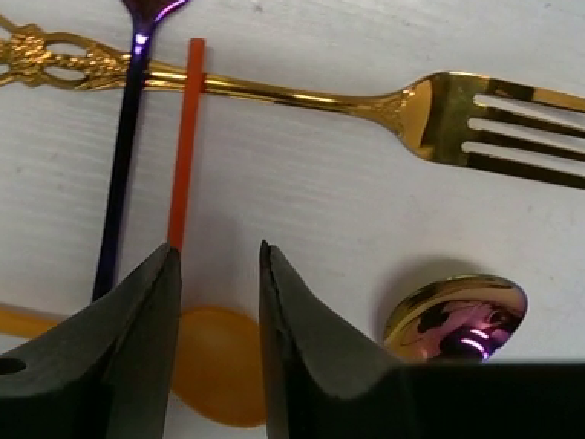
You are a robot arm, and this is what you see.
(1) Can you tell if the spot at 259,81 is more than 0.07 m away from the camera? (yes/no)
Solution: yes
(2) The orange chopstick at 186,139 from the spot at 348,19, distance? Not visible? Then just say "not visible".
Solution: 0.057 m
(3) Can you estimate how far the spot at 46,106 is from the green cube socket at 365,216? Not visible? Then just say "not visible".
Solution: not visible
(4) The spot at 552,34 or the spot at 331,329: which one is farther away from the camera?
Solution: the spot at 552,34
